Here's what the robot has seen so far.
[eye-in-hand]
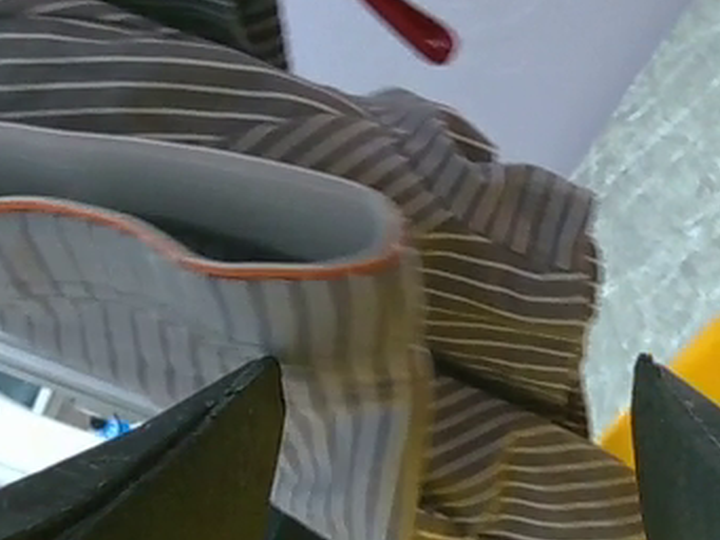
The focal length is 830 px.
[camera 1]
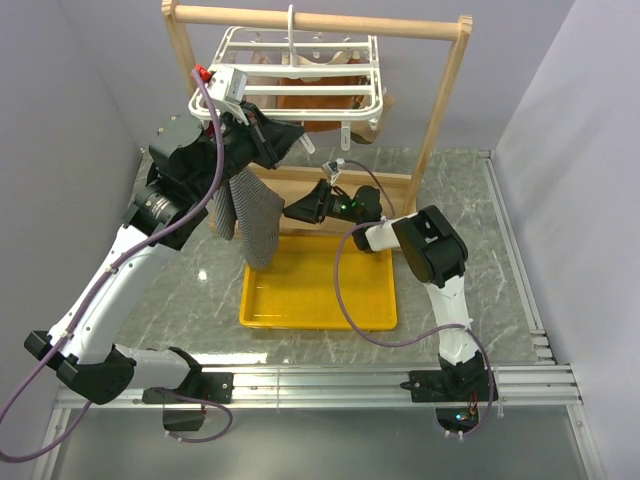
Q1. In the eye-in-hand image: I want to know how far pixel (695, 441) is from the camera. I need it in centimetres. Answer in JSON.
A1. {"estimate_cm": 9.8}

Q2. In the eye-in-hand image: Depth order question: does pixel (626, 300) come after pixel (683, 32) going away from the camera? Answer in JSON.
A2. {"estimate": false}

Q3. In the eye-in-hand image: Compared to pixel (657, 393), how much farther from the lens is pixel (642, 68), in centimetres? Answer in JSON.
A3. {"estimate_cm": 48.7}

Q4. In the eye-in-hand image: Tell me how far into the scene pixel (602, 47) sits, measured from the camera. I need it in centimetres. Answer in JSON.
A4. {"estimate_cm": 60.7}

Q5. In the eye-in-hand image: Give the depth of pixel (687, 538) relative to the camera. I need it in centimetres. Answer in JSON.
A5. {"estimate_cm": 10.1}

